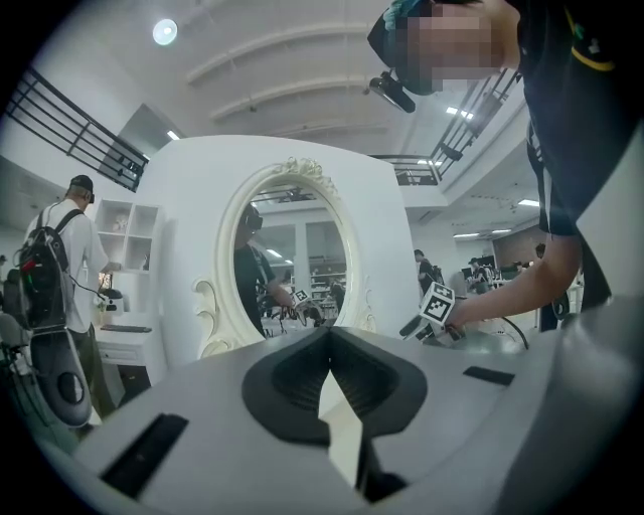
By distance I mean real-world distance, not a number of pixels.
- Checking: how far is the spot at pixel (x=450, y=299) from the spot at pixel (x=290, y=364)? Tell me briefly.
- I'd say 0.386 m.
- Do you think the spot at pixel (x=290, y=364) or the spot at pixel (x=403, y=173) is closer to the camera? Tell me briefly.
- I'd say the spot at pixel (x=290, y=364).
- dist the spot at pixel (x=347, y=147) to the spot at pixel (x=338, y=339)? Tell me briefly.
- approx 6.085 m
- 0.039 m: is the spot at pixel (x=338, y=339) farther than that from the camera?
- yes
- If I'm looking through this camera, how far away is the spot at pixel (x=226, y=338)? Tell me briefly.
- The camera is 0.279 m from the spot at pixel (x=226, y=338).
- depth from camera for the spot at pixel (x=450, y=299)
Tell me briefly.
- It's roughly 0.287 m from the lens.
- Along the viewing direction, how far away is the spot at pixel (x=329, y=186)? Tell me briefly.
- Roughly 0.592 m.
